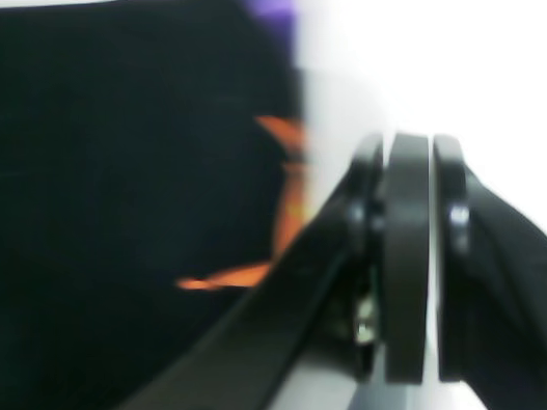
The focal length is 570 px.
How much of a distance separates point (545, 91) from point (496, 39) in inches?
1.15

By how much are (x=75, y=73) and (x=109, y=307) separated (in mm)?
98

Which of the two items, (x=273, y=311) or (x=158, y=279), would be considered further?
(x=158, y=279)

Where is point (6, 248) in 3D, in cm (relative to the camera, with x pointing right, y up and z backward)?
(-9.9, -1.7, -25.3)

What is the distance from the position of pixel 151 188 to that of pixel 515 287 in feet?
0.62

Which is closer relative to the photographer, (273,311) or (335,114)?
(273,311)

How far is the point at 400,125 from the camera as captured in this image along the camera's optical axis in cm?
22.2

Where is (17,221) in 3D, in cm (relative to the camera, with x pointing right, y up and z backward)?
(-9.6, -0.7, -25.5)

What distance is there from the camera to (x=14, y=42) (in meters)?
0.27

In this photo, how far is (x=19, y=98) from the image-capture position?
266 millimetres

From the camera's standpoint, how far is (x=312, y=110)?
0.23 m

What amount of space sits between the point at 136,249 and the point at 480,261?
0.18 m

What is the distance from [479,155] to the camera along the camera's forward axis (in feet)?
0.69

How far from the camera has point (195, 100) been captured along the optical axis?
24.7 centimetres

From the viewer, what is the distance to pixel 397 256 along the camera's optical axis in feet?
0.29

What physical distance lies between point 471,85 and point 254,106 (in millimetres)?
88

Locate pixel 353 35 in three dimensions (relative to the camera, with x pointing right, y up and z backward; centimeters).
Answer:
(3.4, 7.0, -23.6)

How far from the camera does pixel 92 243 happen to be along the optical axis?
245 millimetres

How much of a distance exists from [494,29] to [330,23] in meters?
0.07

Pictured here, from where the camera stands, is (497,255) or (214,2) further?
(214,2)

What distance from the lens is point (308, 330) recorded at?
7.4cm
